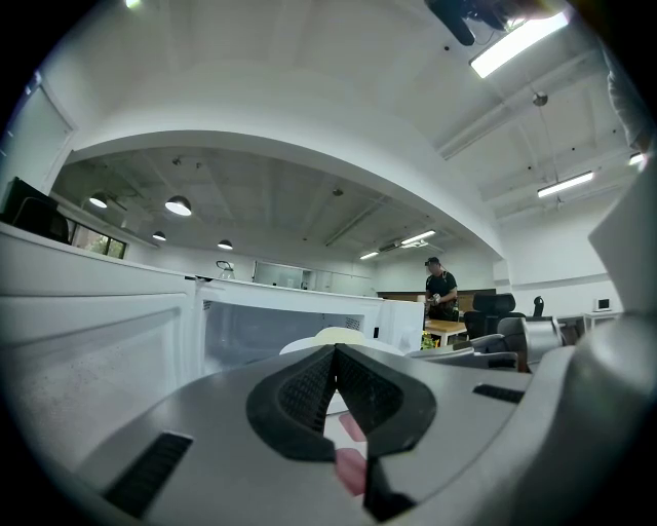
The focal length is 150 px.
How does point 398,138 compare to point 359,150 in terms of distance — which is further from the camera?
point 398,138

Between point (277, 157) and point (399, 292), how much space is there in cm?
551.0

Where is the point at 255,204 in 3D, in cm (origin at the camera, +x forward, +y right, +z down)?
(408.2, -220.9, -175.6)

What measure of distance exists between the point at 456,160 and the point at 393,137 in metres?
1.469

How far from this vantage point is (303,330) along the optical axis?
47.8cm

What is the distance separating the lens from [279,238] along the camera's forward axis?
554.7cm

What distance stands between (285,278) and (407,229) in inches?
178.08

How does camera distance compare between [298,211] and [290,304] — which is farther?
[298,211]

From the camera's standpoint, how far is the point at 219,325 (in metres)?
0.339

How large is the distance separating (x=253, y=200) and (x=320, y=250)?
2993 mm

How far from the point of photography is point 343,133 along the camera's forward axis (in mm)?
1299

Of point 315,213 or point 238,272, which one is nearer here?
point 315,213

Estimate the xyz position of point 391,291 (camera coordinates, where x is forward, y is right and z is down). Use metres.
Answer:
(5.653, 2.317, 1.001)

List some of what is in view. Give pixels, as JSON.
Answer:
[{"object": "plate", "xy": [308, 345]}]

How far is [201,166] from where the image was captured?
2.455m

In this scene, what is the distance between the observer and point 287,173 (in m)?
2.915

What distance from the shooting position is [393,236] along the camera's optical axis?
5.077 m

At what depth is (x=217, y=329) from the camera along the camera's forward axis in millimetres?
329
